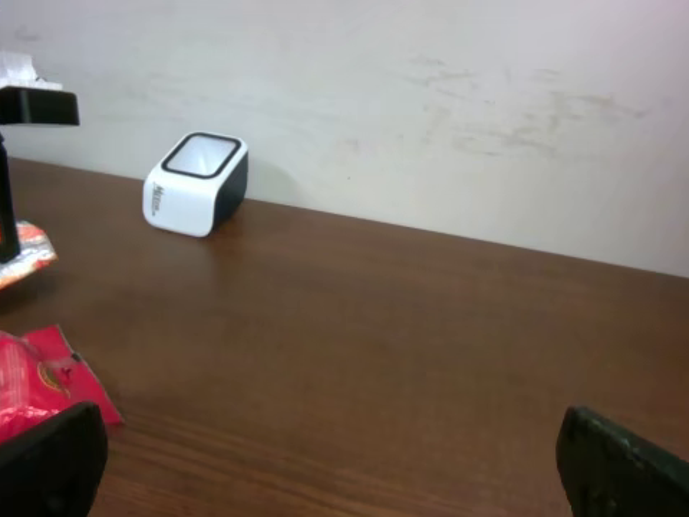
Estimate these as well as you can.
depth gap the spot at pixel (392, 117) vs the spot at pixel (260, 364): 8 inches
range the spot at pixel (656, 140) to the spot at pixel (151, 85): 25 inches
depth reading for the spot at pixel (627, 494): 3 inches
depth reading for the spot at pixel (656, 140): 21 inches
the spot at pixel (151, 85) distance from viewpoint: 24 inches
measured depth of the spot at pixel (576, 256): 24 inches
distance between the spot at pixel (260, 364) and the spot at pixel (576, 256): 18 inches
